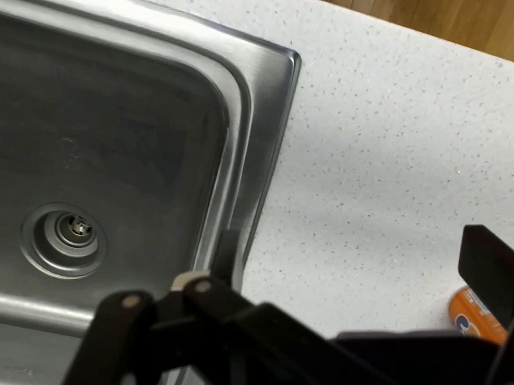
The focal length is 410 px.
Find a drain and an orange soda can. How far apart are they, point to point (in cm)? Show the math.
Drain: pixel (62, 235), depth ≈ 58.4 cm
Orange soda can: pixel (473, 318), depth ≈ 40.7 cm
Offset across the image ≈ 50.5 cm
Depth offset = 58.4 − 40.7 = 17.7 cm
Distance = √(offset across the image² + depth offset²) = √(50.5² + 17.7²) = 53.5 cm
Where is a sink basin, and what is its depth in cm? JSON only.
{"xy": [99, 108], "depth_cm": 48.1}
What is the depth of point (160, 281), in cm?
57.3
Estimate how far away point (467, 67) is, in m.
0.353
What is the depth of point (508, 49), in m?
1.281
